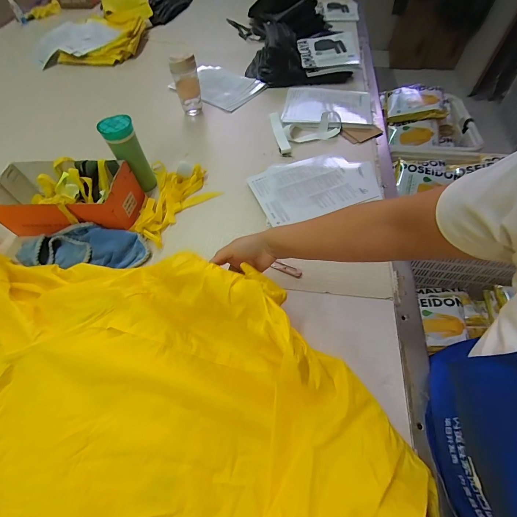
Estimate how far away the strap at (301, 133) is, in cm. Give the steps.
Edge pixels: (274, 136), (338, 114)
Physical span ≈ 21.0 cm
Apparent span = √((338 − 274)² + (136 − 114)²) = 68 px
Focal length ≈ 280 px
Depth = focal length × physical span ÷ apparent span = 280 × 21.0 ÷ 68 = 86.5 cm
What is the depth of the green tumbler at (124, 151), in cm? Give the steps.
Edge pixels: (108, 117), (155, 187)
Physical span ≈ 21.4 cm
Apparent span = √((155 − 108)² + (187 − 117)²) = 84 px
Depth = focal length × physical span ÷ apparent span = 280 × 21.4 ÷ 84 = 71.3 cm
